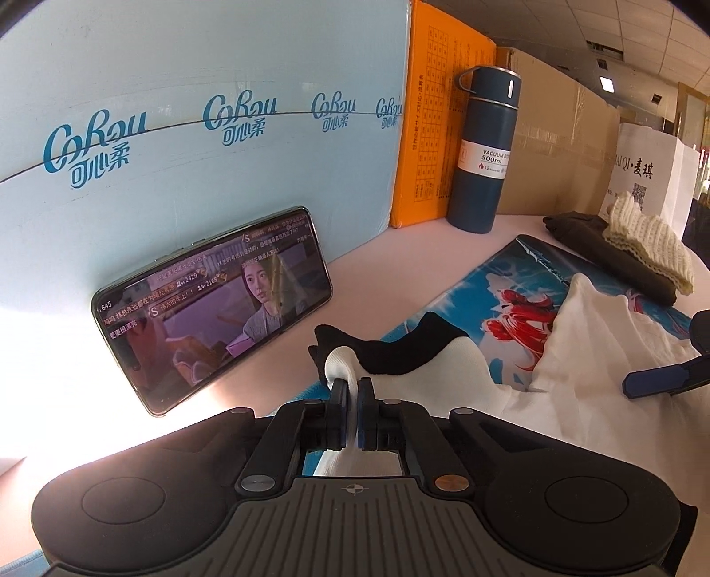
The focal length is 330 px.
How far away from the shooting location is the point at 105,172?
0.109 m

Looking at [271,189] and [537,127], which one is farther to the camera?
[537,127]

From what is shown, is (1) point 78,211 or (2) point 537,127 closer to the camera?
(1) point 78,211

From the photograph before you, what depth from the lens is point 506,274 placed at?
0.315 metres

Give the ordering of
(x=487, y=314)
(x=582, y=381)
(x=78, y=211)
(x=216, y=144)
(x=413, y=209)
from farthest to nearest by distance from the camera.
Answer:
(x=413, y=209) → (x=487, y=314) → (x=582, y=381) → (x=216, y=144) → (x=78, y=211)

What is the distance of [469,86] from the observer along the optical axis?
0.338 m

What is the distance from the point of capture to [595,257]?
37.2 centimetres

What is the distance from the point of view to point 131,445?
5.19 inches

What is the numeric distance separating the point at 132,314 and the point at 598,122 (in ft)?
2.566

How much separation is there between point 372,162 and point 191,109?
0.634 ft

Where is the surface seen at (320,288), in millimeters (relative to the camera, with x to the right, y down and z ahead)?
(-27, -13, 244)

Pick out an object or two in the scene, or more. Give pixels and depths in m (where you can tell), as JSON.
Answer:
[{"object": "mat", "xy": [524, 284], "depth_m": 0.302}, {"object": "pale blue box", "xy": [200, 133], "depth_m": 0.142}, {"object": "cream knit", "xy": [648, 239]}, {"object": "orange box", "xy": [426, 146], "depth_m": 0.358}]

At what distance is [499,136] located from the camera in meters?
0.336

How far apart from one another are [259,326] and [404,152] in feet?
0.836

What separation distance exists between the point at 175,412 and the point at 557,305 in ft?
1.043

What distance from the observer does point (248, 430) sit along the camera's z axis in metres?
0.083

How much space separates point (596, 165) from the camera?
1.706ft

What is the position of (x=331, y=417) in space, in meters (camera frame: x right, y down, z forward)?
(-0.008, 0.034, 0.098)
